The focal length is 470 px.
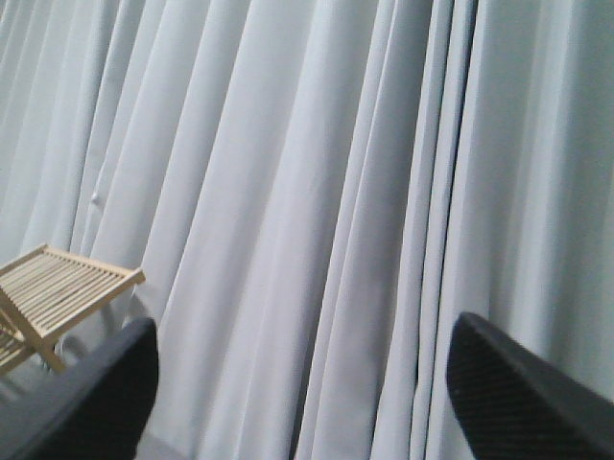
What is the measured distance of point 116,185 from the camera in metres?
1.090

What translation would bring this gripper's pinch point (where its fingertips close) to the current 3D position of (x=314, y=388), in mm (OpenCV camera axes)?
(4, 208, 554)

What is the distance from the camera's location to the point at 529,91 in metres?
0.619

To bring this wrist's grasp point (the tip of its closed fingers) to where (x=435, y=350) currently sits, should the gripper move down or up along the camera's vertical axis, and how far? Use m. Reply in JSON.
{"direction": "down", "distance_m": 0.129}

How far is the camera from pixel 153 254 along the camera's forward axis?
948mm

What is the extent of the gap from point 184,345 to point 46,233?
732 millimetres

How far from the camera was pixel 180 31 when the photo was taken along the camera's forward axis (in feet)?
3.557

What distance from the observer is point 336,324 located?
2.158 ft

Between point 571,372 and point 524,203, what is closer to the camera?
point 571,372

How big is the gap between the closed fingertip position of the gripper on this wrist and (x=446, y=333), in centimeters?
49.4

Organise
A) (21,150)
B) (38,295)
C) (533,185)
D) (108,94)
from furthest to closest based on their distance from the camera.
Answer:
(21,150), (108,94), (38,295), (533,185)

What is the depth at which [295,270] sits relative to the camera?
0.736 m

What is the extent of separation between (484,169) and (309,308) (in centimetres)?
32.8

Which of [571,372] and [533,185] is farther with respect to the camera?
[533,185]

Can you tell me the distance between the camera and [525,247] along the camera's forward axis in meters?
0.561

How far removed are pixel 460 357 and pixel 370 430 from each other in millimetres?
597

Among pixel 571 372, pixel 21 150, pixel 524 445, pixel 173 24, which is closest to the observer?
pixel 524 445

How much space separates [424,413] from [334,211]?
0.327 meters

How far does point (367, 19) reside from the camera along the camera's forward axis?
2.579 ft

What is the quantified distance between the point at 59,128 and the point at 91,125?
0.591 ft

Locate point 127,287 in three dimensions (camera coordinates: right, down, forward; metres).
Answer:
(-0.339, 0.124, 0.872)

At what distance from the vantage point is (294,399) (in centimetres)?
70.7

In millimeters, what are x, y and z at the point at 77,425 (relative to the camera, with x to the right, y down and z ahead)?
(-36, 32, 73)

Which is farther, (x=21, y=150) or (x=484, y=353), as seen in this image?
(x=21, y=150)

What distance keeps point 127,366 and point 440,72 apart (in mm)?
653

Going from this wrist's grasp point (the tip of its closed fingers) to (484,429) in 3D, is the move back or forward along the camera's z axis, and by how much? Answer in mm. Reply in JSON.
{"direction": "back", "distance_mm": 21}

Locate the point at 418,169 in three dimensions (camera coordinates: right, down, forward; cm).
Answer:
(14.7, -6.9, 63.9)
